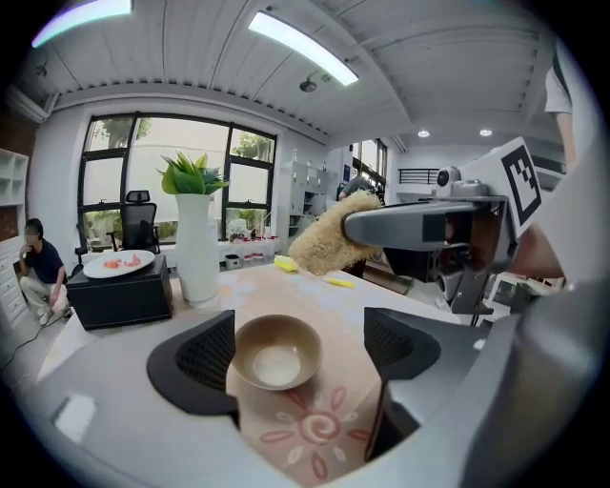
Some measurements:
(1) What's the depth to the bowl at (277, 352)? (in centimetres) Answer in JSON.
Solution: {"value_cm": 18.2}
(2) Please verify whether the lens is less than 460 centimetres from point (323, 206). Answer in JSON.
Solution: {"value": true}
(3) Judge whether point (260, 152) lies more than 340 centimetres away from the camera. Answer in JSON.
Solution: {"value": false}
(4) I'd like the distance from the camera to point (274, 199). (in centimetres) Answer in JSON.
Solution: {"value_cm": 280.3}
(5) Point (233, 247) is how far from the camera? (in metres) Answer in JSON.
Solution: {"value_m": 2.195}
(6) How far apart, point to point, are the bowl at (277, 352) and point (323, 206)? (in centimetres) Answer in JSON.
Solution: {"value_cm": 273.6}
